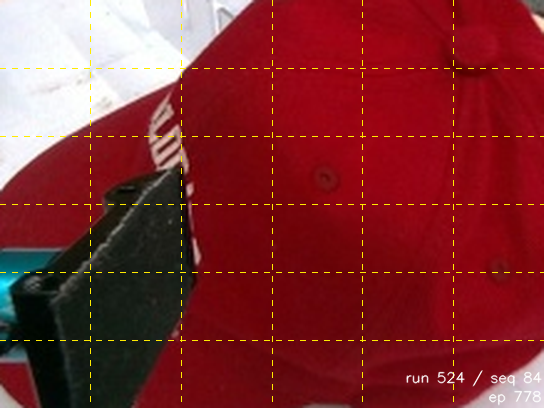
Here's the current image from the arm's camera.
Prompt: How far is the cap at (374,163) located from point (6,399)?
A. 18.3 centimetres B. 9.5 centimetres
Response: A.

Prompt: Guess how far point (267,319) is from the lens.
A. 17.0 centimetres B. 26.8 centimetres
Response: A.

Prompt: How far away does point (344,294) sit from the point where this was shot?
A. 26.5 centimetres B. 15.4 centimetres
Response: B.

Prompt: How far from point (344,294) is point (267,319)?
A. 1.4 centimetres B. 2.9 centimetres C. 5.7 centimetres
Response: B.

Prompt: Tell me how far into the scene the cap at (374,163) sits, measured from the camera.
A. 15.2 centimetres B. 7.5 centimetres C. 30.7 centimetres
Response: A.

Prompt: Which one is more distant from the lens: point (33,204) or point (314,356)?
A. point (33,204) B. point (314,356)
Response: A.

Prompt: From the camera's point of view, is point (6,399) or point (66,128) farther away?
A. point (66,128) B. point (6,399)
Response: A.

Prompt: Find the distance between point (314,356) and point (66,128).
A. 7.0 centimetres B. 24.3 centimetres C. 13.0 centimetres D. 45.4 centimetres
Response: B.

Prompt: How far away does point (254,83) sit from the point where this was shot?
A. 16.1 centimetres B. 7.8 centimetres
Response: A.

